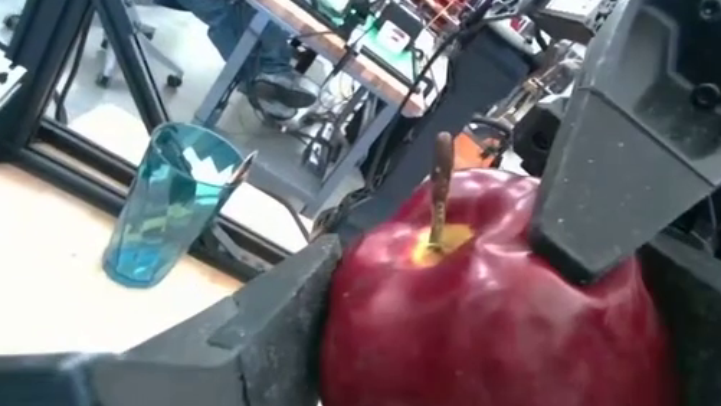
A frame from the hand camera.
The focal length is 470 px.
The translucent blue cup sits 401 mm from the camera.
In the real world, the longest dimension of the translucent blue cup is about 171 mm.
